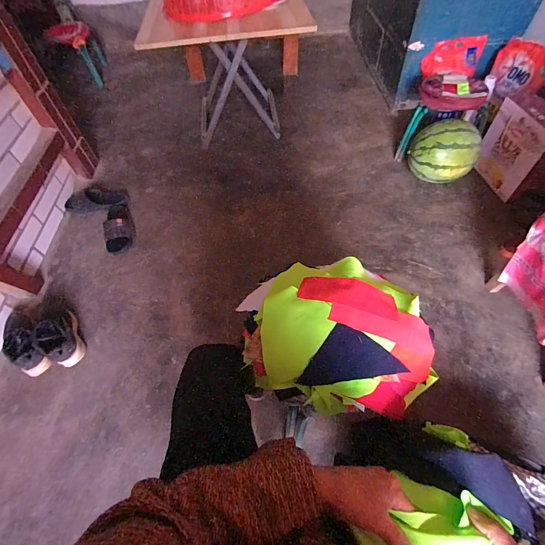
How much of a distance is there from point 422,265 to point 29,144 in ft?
5.18

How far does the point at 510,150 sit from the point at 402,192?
1.337ft

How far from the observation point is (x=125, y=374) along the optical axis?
980mm

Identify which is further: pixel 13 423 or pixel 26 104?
pixel 26 104

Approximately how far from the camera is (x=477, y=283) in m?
1.10

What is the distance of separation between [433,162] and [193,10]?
1102 mm

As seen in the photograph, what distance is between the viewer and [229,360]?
61.8 centimetres

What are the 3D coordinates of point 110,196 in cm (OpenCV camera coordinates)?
(-73.3, -34.2, 139.2)

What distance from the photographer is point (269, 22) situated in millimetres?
1159

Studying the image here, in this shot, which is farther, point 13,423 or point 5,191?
point 5,191

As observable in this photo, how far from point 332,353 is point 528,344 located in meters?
0.85

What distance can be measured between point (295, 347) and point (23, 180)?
47.56 inches

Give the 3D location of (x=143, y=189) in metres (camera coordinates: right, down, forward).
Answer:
(-0.597, -0.382, 1.426)

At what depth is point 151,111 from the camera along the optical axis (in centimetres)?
180.1

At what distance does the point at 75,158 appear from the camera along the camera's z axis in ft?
4.65

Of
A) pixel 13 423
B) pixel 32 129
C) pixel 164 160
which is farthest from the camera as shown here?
pixel 164 160

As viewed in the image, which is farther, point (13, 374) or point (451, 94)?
point (451, 94)

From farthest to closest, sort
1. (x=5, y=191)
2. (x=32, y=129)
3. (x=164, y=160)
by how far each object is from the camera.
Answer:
(x=164, y=160) → (x=32, y=129) → (x=5, y=191)

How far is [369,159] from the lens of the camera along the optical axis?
1.50 metres

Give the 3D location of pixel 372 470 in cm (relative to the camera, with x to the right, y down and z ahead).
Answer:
(11.6, 23.1, 36.0)

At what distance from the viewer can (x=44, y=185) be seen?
124.3 centimetres

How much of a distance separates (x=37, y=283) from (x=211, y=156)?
91.4 centimetres

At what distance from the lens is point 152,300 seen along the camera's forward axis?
3.727ft
